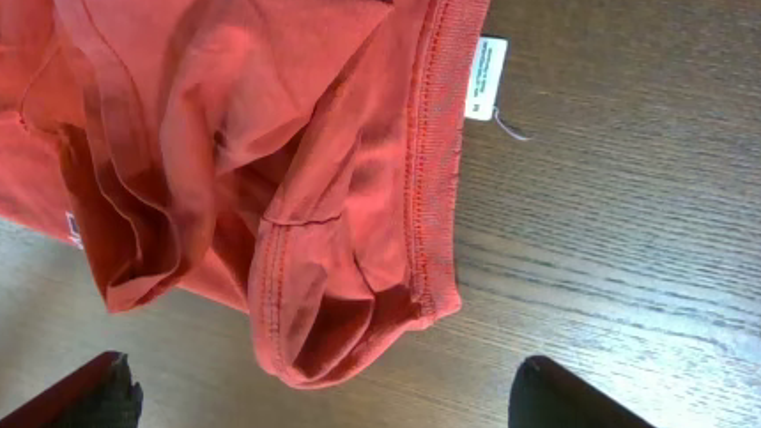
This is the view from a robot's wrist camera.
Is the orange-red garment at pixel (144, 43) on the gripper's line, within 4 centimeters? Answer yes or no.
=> No.
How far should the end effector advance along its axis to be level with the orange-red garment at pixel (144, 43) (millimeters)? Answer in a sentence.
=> The orange-red garment at pixel (144, 43) lies ahead of the gripper tips, along the gripper axis, by 156 millimeters.
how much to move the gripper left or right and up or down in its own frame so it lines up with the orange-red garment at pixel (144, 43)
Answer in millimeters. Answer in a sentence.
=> In the gripper's own frame, pointing the fingers straight at the orange-red garment at pixel (144, 43) calls for a shift of 71 millimeters left and 24 millimeters up.
